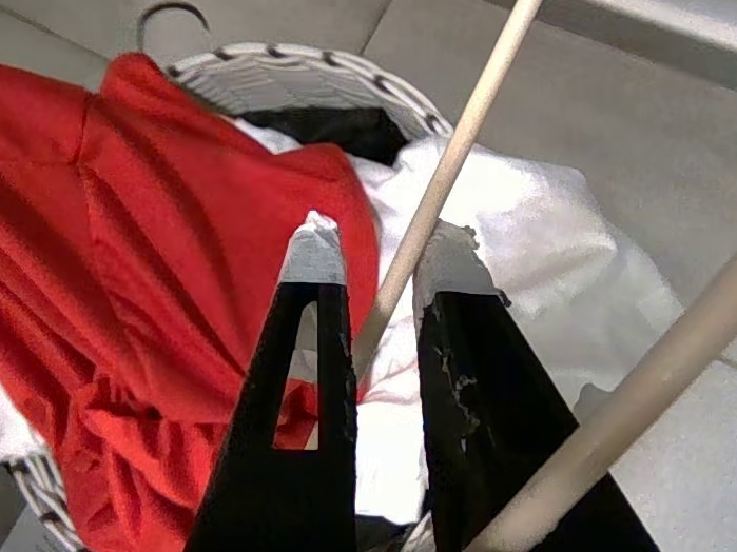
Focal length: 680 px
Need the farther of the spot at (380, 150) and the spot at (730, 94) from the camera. The spot at (730, 94).
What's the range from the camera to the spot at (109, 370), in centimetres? 29.2 centimeters.
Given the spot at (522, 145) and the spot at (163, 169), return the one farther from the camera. The spot at (522, 145).
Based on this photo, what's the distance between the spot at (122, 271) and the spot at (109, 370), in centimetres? 4.3 centimeters.
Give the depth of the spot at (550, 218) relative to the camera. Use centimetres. 33.8 centimeters.
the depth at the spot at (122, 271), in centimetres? 29.4 centimeters.
